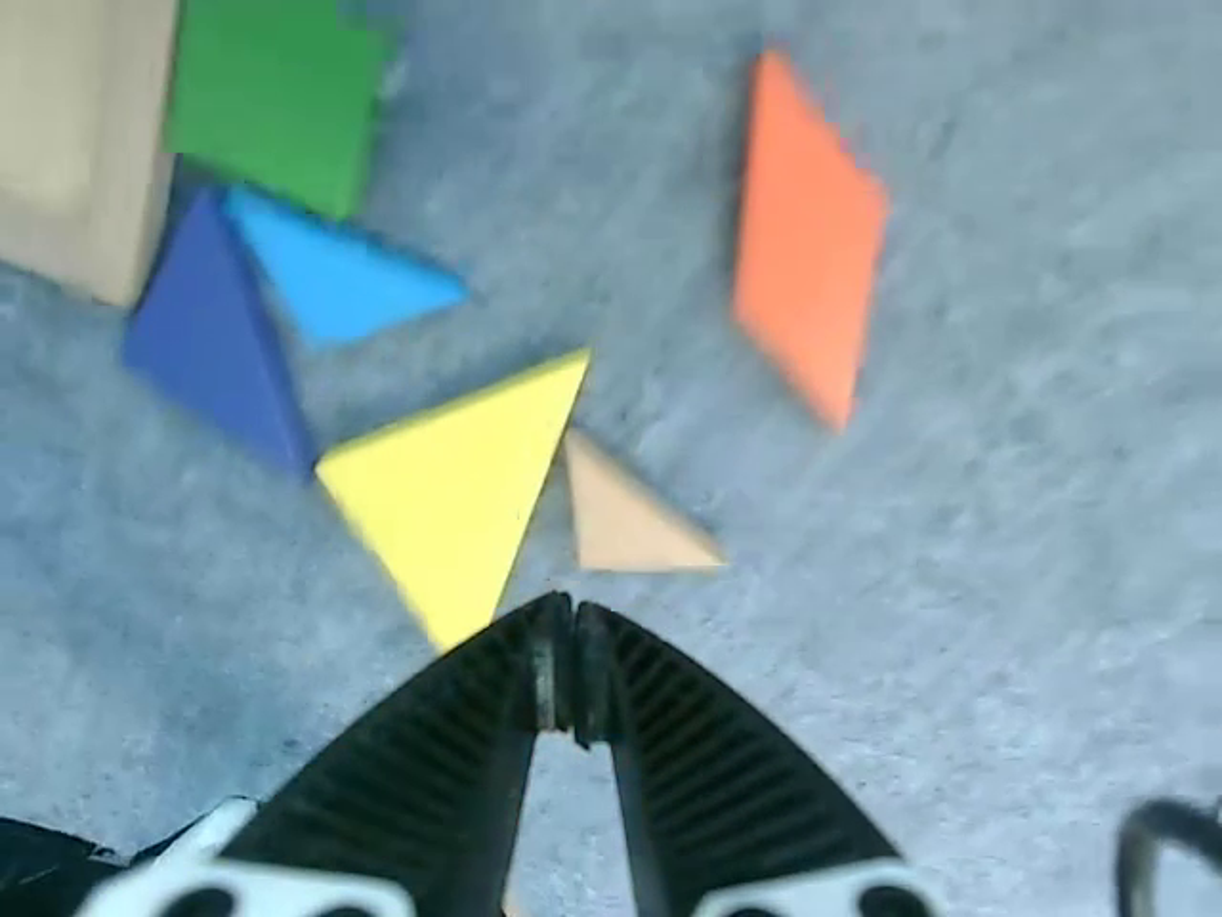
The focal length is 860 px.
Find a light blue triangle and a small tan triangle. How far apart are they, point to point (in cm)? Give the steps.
Light blue triangle: at (335, 277), depth ≈ 17.6 cm
Small tan triangle: at (621, 522), depth ≈ 19.5 cm
Gap across the image ≈ 7.7 cm
Depth gap = 19.5 − 17.6 = 1.9 cm
Total distance = √(gap across the image² + depth gap²) = √(7.7² + 1.9²) = 7.9 cm
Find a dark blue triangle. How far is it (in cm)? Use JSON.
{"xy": [207, 335], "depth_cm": 18.3}
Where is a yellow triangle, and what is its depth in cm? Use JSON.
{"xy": [461, 488], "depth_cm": 19.6}
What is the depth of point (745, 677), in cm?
22.5
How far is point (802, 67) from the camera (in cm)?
16.0
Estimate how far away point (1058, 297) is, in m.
0.17
